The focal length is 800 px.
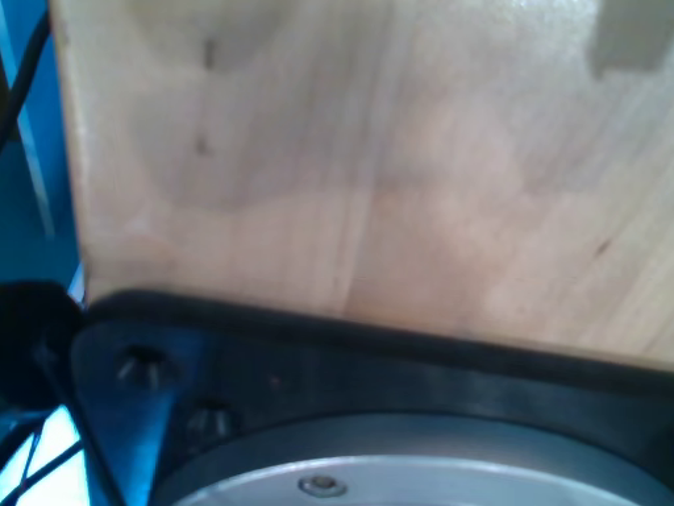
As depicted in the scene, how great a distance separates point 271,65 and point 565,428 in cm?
8.1

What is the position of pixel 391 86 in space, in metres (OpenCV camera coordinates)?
(0.007, -0.020, 0.099)

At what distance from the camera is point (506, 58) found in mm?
96

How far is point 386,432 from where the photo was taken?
134 millimetres

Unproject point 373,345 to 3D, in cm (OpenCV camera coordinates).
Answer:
(0.6, 1.5, 12.9)

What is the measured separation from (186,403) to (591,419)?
0.227 ft

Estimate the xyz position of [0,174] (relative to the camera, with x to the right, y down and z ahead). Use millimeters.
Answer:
(-479, -111, 1142)

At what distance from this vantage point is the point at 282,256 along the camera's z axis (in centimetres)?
12.0

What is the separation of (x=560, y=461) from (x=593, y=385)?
0.014 m

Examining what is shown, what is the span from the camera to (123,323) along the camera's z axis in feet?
0.414

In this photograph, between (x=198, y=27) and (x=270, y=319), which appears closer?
(x=198, y=27)

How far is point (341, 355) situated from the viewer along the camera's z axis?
0.128m

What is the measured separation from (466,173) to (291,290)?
0.035m

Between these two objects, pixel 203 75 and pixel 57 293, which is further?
pixel 57 293

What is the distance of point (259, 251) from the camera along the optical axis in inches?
4.72

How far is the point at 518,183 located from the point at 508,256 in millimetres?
14

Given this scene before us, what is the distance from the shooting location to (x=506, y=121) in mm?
102

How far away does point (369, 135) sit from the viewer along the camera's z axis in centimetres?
10.4

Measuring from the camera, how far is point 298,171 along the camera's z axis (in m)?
0.109

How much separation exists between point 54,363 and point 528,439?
0.270 ft
